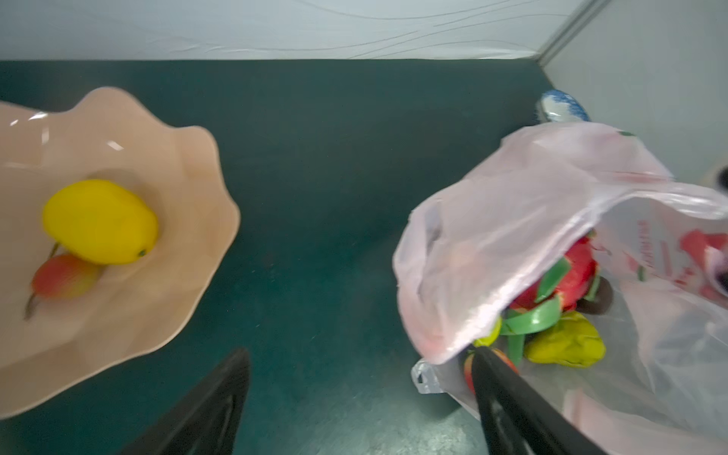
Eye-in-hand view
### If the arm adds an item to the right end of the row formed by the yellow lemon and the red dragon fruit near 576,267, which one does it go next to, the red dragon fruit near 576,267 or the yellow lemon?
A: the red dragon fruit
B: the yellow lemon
A: the red dragon fruit

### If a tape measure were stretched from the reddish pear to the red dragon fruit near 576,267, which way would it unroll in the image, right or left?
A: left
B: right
B: right

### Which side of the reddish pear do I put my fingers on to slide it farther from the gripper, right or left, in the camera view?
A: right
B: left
A: right

